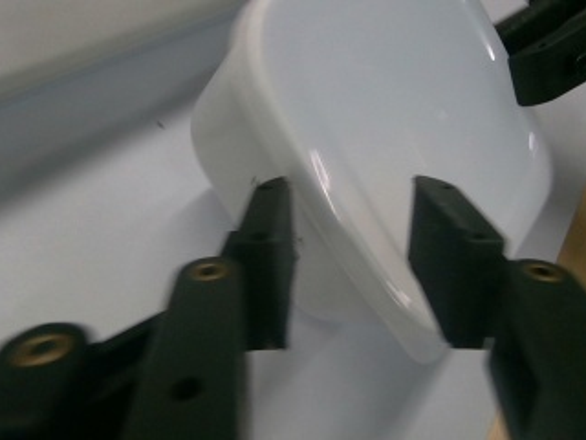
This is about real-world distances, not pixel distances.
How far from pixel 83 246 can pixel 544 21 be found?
220mm

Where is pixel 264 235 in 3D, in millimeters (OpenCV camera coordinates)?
(-6, 3, 83)

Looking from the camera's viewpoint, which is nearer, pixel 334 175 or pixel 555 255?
pixel 334 175

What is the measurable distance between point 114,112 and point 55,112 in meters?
0.02

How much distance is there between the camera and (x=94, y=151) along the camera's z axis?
0.581 feet

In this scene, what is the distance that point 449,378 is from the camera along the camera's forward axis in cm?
16.4

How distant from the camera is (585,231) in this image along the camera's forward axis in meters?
0.25

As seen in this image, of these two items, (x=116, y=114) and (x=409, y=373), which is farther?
(x=116, y=114)

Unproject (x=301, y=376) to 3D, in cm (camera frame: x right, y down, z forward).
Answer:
(0.3, 5.9, 15.1)

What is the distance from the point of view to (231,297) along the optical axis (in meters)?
0.07

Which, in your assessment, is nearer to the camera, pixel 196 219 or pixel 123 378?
pixel 123 378

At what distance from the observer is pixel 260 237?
0.272 ft

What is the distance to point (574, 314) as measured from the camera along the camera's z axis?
60 mm

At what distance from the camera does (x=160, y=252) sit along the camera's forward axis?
6.39 inches

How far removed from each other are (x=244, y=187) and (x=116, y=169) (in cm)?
7.4

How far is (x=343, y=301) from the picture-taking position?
128 mm

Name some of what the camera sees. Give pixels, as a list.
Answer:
- container (378, 165)

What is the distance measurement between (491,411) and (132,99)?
21.5cm
